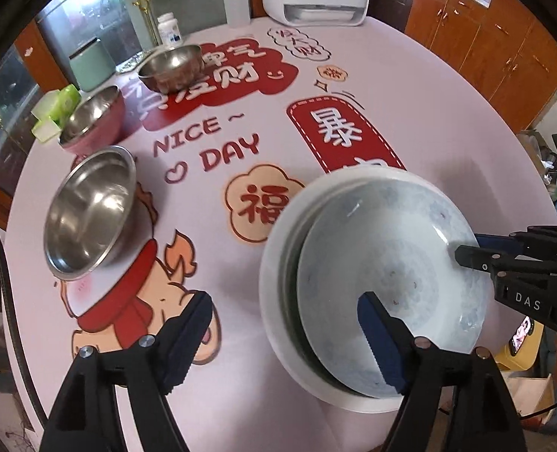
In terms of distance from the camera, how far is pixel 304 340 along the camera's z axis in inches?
6.14

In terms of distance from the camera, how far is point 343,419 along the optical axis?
0.14m

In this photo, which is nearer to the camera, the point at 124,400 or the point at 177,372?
the point at 177,372

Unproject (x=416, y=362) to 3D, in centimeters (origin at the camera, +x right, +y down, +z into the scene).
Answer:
(4.9, 4.8, 6.0)

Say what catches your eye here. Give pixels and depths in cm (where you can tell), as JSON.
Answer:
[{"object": "green canister", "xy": [90, 63]}, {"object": "pink bowl", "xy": [92, 119]}, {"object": "steel bowl", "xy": [88, 213], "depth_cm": 21.5}, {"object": "pale blue patterned plate", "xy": [389, 265], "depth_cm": 18.0}, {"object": "larger white plate", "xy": [279, 243], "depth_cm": 18.5}, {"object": "bottle", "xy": [236, 7]}]

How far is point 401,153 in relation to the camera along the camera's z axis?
24.4 centimetres

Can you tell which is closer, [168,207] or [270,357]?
[270,357]

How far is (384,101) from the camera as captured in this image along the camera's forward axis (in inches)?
11.26

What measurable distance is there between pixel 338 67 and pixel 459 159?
9.85 inches

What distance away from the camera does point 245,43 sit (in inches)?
14.82

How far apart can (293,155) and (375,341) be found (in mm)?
204

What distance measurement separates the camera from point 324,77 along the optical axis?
12.15 inches

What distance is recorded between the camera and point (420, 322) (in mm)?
158

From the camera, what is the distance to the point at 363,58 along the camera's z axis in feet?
1.13

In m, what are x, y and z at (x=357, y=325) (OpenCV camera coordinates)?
(0.063, 0.079, 0.165)

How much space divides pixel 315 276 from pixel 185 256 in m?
0.12

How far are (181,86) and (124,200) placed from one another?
20.4cm

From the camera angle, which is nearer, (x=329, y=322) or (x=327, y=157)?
(x=329, y=322)
